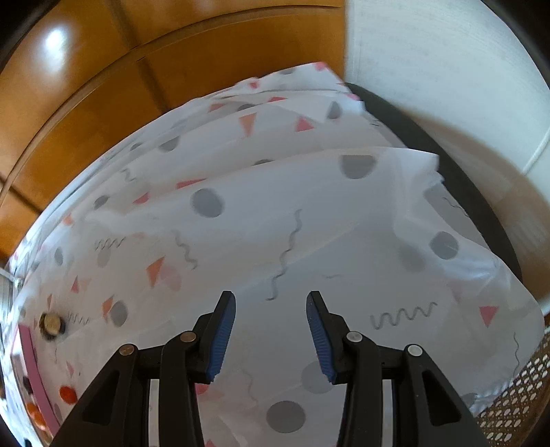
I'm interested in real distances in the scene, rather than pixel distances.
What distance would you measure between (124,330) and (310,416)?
7.95 inches

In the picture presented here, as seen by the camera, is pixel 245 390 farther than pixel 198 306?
No

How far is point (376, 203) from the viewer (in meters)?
0.171

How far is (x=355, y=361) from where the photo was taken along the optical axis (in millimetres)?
63

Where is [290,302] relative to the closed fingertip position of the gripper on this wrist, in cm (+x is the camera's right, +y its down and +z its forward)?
(1.6, 1.6, 4.2)

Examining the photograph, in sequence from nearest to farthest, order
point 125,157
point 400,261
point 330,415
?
point 330,415, point 400,261, point 125,157

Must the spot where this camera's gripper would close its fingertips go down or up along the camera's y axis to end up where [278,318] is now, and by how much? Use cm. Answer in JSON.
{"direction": "down", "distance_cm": 2.9}

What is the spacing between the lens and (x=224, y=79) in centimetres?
29.0

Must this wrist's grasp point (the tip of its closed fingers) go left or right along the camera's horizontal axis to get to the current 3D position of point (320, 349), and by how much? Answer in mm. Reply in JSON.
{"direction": "right", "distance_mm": 21}

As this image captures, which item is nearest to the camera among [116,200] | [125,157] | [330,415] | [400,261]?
[330,415]

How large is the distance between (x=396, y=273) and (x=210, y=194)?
185 mm

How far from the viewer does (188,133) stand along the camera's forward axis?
23.3cm

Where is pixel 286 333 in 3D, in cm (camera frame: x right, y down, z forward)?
(1.3, 7.7, 16.1)

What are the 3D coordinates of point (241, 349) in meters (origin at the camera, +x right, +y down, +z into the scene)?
(-0.025, 0.092, 0.159)

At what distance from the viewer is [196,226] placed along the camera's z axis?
0.206 m

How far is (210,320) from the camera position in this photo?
92mm

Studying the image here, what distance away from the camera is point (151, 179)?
0.240 m

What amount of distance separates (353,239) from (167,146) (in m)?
0.246

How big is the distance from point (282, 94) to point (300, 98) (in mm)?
32

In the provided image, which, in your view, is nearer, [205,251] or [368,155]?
[368,155]

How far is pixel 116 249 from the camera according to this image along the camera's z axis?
0.721 ft

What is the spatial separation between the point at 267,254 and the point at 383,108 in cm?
32.5

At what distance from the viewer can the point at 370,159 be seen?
152 mm

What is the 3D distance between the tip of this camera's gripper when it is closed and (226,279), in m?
0.069

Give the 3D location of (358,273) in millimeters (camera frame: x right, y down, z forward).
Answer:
(77, 30, 173)

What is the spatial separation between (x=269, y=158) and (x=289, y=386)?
0.239 m

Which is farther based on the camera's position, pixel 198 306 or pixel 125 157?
pixel 125 157
